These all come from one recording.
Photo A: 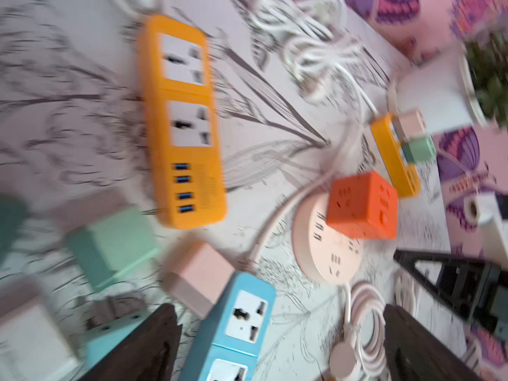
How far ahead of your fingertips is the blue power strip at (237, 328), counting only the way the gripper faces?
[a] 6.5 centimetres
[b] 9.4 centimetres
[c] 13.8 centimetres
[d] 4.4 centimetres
[a] 6.5 centimetres

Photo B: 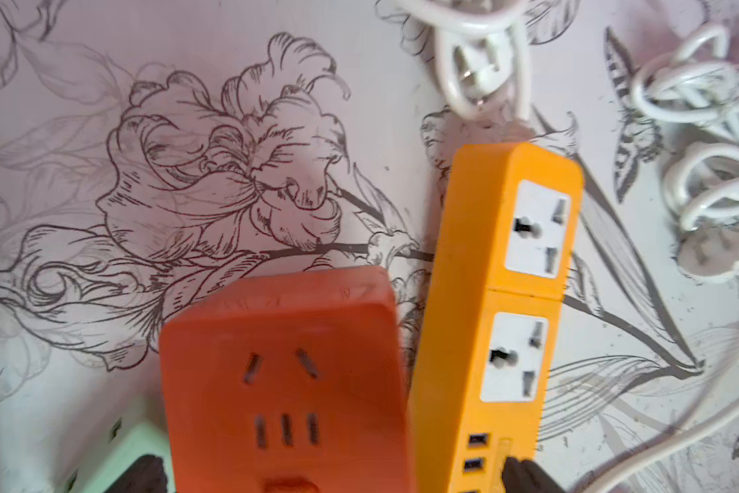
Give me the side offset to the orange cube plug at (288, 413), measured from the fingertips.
left by 1.2 centimetres

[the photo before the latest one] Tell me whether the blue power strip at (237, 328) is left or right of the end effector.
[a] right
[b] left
[b] left

